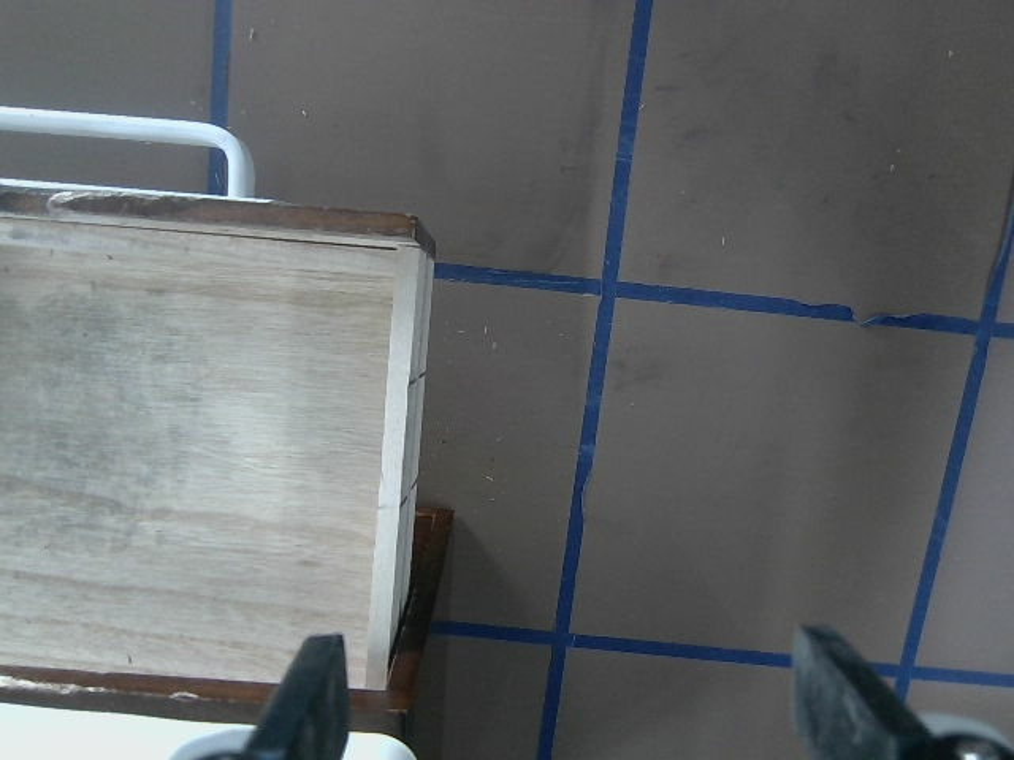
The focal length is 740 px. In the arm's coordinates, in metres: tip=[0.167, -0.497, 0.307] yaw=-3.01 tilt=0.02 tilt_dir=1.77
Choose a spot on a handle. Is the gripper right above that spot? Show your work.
Handle: at (16, 119)
Where the gripper would land: (532, 411)
Gap right in the image ≈ -0.215 m
Gap up in the image ≈ 0.153 m
Image right, in the arm's axes = (cos(yaw), sin(yaw)) = (cos(-3.01), sin(-3.01)) = (-0.991, -0.131)
Image up, in the arm's axes = (-sin(yaw), cos(yaw)) = (0.131, -0.991)
Move = gap right × image right + gap up × image up = -0.215 × (-0.991, -0.131) + 0.153 × (0.131, -0.991) = (0.233, -0.123) m
New position = tip + move = (0.167, -0.497) + (0.233, -0.123) = (0.400, -0.620) m
Length of the move = √(0.233² + (-0.123)²) = 0.263 m
Lined up (within 0.02 m)? 0.263 ≥ 0.02, so no
